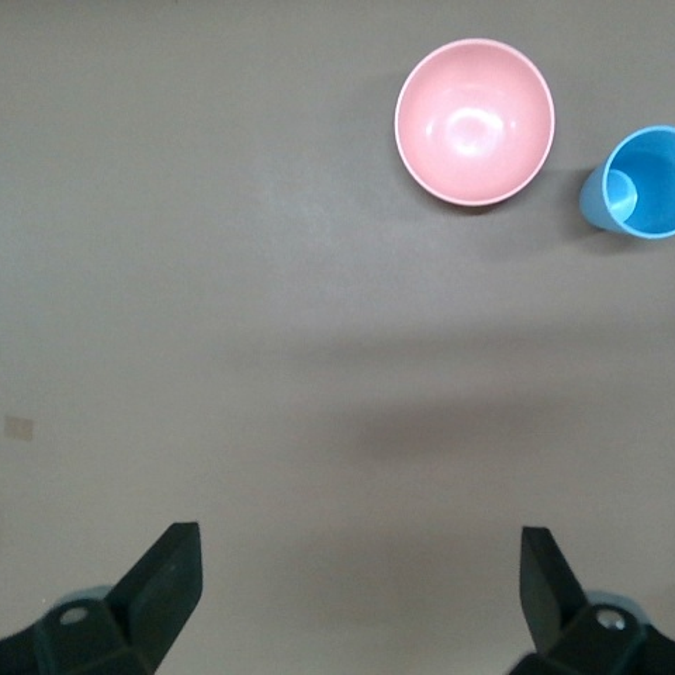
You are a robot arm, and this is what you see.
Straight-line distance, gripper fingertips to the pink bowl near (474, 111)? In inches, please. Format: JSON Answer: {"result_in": 17.0}
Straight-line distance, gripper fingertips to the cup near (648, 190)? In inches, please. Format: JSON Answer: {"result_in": 17.5}
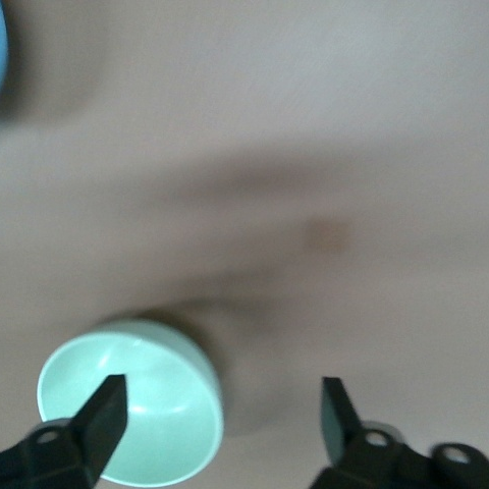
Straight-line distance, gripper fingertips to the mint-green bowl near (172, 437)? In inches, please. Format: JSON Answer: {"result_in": 6.8}
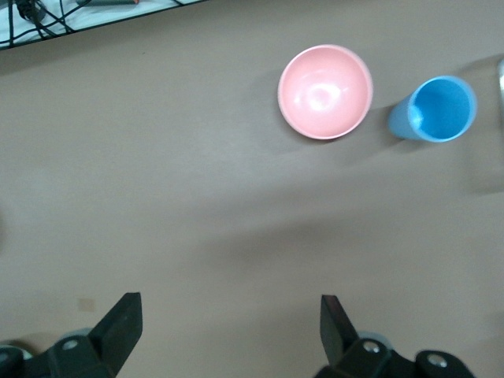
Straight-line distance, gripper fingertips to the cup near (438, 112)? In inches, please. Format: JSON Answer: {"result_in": 17.3}
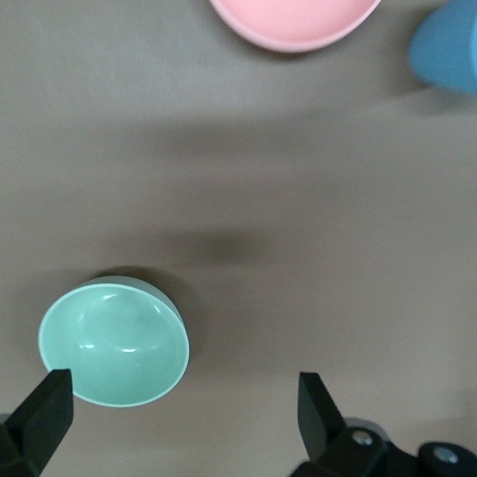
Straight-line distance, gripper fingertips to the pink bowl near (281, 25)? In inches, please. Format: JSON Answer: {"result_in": 10.1}
